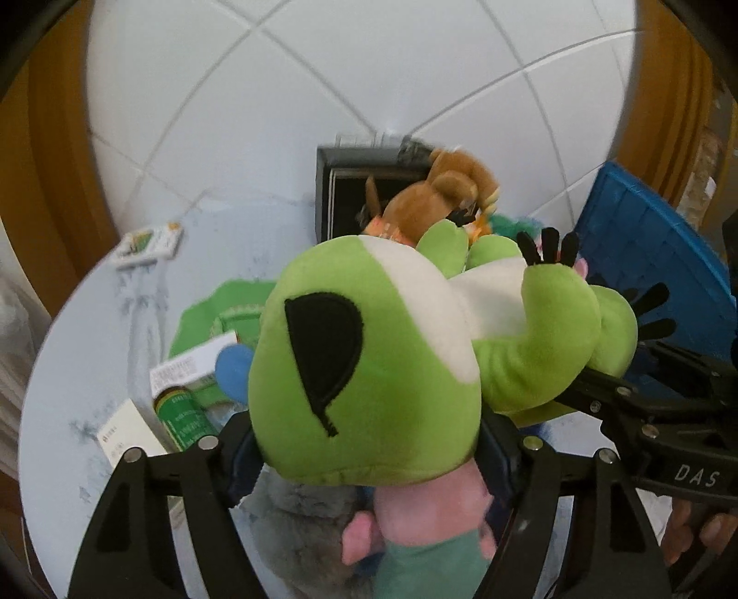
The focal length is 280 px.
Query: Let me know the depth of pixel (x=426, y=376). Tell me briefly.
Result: About 8.3 cm.
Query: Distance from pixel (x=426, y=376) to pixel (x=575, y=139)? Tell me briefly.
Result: Looks like 90.6 cm.
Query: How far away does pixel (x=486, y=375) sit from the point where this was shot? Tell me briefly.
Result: Estimated at 10.4 cm.
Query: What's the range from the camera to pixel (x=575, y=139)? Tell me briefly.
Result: 53.8 cm.
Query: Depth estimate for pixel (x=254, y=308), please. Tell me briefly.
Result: The camera is 36.4 cm from pixel (x=254, y=308).
